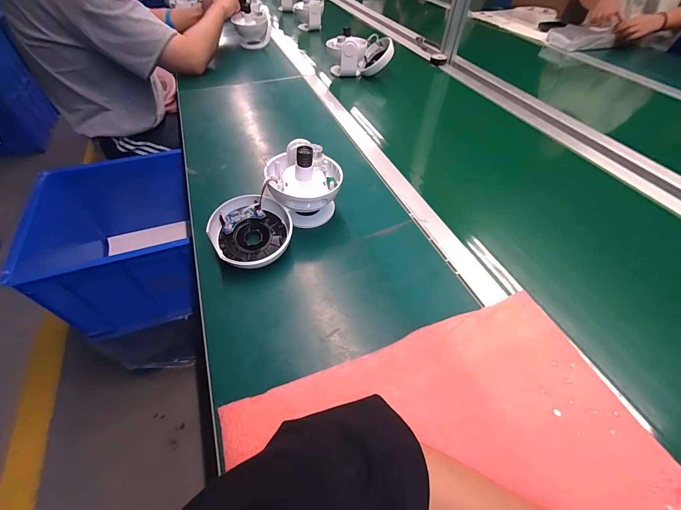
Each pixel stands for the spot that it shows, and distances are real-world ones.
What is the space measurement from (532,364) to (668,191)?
538 millimetres

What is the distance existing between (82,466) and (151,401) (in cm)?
21.6

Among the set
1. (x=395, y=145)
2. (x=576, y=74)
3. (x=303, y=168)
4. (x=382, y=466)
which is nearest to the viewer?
(x=382, y=466)

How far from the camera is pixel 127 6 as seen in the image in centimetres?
73.4

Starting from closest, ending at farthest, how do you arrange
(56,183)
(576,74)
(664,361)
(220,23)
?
(664,361) → (56,183) → (220,23) → (576,74)

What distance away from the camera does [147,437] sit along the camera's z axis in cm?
92.5

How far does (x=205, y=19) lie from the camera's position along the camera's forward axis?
88.5 centimetres

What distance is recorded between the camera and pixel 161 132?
3.370 feet

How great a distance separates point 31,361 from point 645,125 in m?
2.55

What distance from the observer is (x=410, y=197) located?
0.54 metres

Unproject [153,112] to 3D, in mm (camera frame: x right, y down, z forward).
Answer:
(-600, -457, 965)

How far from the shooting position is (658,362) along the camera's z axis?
654mm

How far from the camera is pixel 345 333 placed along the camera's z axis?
1.255 feet

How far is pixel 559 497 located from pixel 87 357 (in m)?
1.26

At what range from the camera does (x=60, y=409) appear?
3.097ft

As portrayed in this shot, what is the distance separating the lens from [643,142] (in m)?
1.29

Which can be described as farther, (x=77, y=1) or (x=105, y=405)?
(x=105, y=405)

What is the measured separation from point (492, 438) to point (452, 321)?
0.13 m

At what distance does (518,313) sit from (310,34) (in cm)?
133.5

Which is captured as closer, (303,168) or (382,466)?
(382,466)

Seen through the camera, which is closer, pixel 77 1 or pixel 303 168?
pixel 303 168

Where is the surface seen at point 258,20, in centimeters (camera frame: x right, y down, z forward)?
(-27.7, -79.0, 101.3)

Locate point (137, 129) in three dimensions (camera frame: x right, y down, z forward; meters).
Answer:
(-0.654, -0.403, 0.968)
